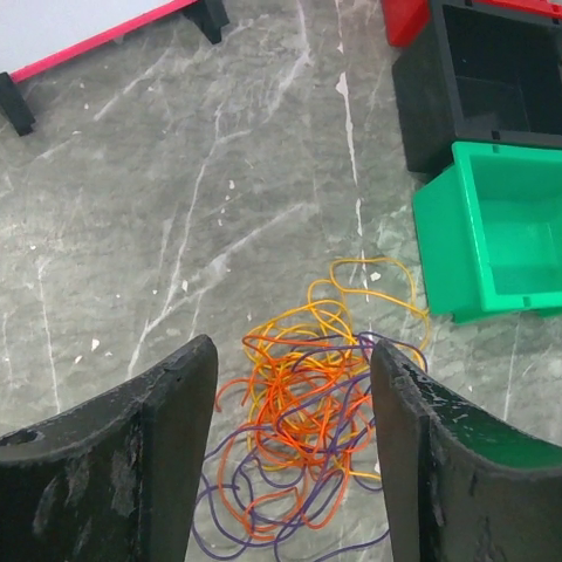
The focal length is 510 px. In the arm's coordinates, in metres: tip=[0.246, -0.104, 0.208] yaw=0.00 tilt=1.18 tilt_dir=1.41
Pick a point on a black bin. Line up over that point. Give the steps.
Black bin: at (478, 70)
Spot straight below the gripper: (194, 384)
Gap right in the image ≈ 0.234 m
Gap up in the image ≈ 0.290 m
Image right, in the arm's axes = (cos(yaw), sin(yaw)) = (cos(0.00), sin(0.00)) = (1.000, 0.000)
Image up, in the arm's axes = (-sin(yaw), cos(yaw)) = (0.000, 1.000)
Move = gap right × image right + gap up × image up = 0.234 × (1.000, 0.000) + 0.290 × (0.000, 1.000) = (0.234, 0.290) m
New position = tip + move = (0.246, -0.104) + (0.234, 0.290) = (0.480, 0.186) m
Distance to move = √(0.234² + 0.290²) = 0.373 m
Lined up already (within 0.02 m)? 0.373 ≥ 0.02, so no
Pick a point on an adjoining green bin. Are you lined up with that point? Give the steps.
Adjoining green bin: at (506, 223)
Spot straight below the gripper: (194, 384)
Gap right in the image ≈ 0.264 m
Gap up in the image ≈ 0.150 m
Image right, in the arm's axes = (cos(yaw), sin(yaw)) = (cos(0.00), sin(0.00)) = (1.000, 0.000)
Image up, in the arm's axes = (-sin(yaw), cos(yaw)) = (0.000, 1.000)
Move = gap right × image right + gap up × image up = 0.264 × (1.000, 0.000) + 0.150 × (0.000, 1.000) = (0.264, 0.150) m
New position = tip + move = (0.246, -0.104) + (0.264, 0.150) = (0.510, 0.046) m
Distance to move = √(0.264² + 0.150²) = 0.304 m
Lined up (within 0.02 m)? 0.304 ≥ 0.02, so no
